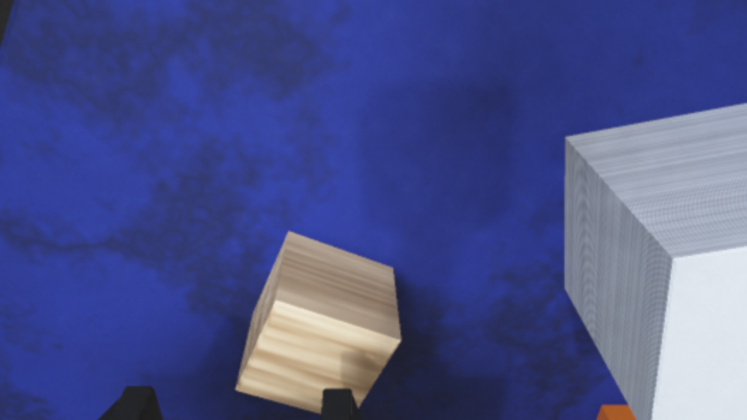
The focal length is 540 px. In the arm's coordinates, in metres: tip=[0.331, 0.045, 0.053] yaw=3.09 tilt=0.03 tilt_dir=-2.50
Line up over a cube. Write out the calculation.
Cube: pixel (320, 325)
Going straight down, the gripper lands at: (273, 256)
Offset right in the image ≈ 0.015 m
Offset up in the image ≈ 0.002 m
Image right, in the arm's axes = (cos(yaw), sin(yaw)) = (cos(3.09), sin(3.09)) = (-0.999, 0.052)
Image up, in the arm's axes = (-sin(yaw), cos(yaw)) = (-0.052, -0.999)
Move = offset right * image right + offset up * image up = 0.015 * (-0.999, 0.052) + 0.002 * (-0.052, -0.999) = (-0.015, -0.001) m
New position = tip + move = (0.331, 0.045) + (-0.015, -0.001) = (0.316, 0.044) m
Length of the move = sqrt((-0.015)^2 + (-0.001)^2) = 0.015 m
Lined up before the move (within 0.02 m)? 0.015 < 0.02, so yes
